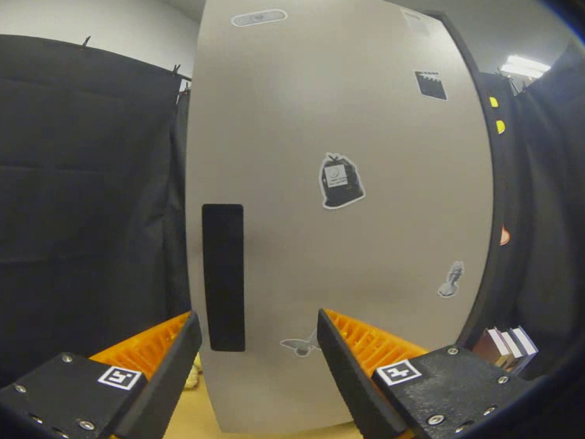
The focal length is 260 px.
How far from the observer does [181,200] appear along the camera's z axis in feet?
3.464

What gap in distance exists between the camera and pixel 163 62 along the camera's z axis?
1.048 m

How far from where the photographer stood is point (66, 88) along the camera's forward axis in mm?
587

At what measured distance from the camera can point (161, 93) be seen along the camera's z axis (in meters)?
1.032

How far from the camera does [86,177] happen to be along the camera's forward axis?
745 mm

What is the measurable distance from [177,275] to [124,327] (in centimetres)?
37.9

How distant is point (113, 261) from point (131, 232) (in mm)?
163

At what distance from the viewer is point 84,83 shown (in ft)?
2.157

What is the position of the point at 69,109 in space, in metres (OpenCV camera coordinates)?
(-0.867, -0.496, 0.630)

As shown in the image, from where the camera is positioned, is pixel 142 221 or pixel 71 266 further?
pixel 142 221

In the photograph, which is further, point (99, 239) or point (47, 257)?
point (99, 239)

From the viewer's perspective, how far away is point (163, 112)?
1.052m

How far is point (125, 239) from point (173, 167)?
445 millimetres

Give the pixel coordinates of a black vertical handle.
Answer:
(222, 278)

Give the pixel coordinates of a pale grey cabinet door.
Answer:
[332, 149]

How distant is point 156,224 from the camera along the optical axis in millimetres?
1013

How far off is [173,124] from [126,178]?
1.383 feet

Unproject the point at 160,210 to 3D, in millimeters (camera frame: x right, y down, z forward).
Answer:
(-584, -39, 1036)

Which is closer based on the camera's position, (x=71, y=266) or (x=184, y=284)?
(x=71, y=266)
